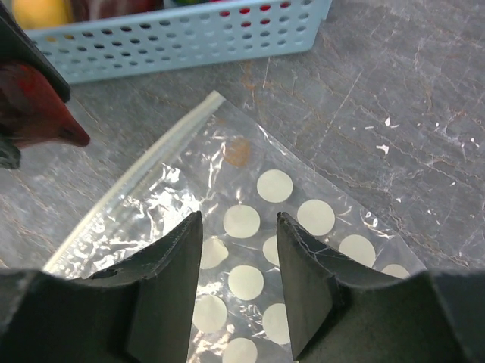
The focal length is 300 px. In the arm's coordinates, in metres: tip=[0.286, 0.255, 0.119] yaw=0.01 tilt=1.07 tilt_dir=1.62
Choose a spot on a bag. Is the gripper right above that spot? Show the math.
Bag: at (257, 227)
Spot straight below the gripper: (247, 223)
Offset right in the image ~ 0.008 m
Offset up in the image ~ -0.003 m
Image right, in the arm's axes = (cos(yaw), sin(yaw)) = (cos(0.01), sin(0.01)) = (1.000, 0.010)
Image up, in the arm's axes = (-sin(yaw), cos(yaw)) = (-0.010, 1.000)
Move = offset right * image right + offset up * image up = 0.008 * (1.000, 0.010) + (-0.003) * (-0.010, 1.000) = (0.008, -0.003) m
Target = tip + move = (0.286, 0.255) + (0.008, -0.003) = (0.294, 0.252) m
Length of the move = sqrt(0.008**2 + (-0.003)**2) = 0.009 m
Lined up (within 0.02 m)? 0.009 < 0.02, so yes
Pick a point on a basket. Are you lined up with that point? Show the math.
Basket: at (189, 35)
Spot straight below the gripper: (247, 223)
Offset right in the image ~ -0.045 m
Offset up in the image ~ 0.146 m
Image right, in the arm's axes = (cos(yaw), sin(yaw)) = (cos(0.01), sin(0.01)) = (1.000, 0.010)
Image up, in the arm's axes = (-sin(yaw), cos(yaw)) = (-0.010, 1.000)
Move = offset right * image right + offset up * image up = -0.045 * (1.000, 0.010) + 0.146 * (-0.010, 1.000) = (-0.046, 0.146) m
Target = tip + move = (0.286, 0.255) + (-0.046, 0.146) = (0.240, 0.401) m
Length of the move = sqrt((-0.046)**2 + 0.146**2) = 0.153 m
Lined up (within 0.02 m)? 0.153 >= 0.02, so no
